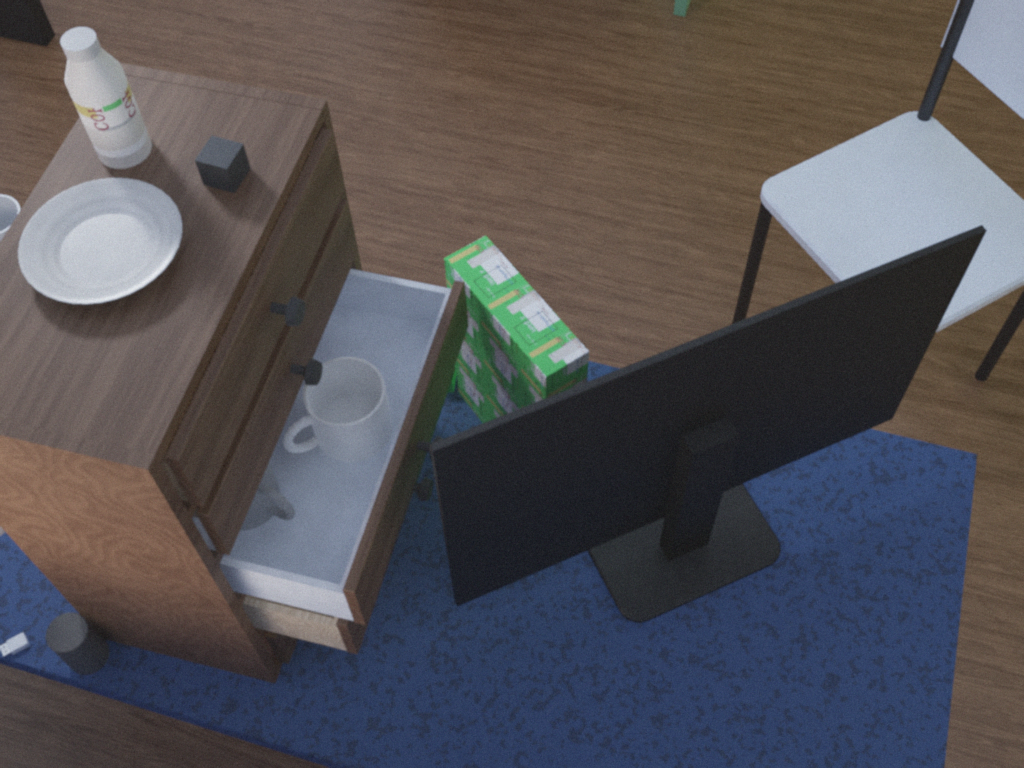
I want to know how far the point at (670, 385) is from the camera. Measure in feet.

3.7

I want to know how far the cylinder @ (77, 643) is from the camera. Measure in feet.

4.3

I want to know how far the mug @ (343, 404) is from the camera. Measure in feet.

4.3

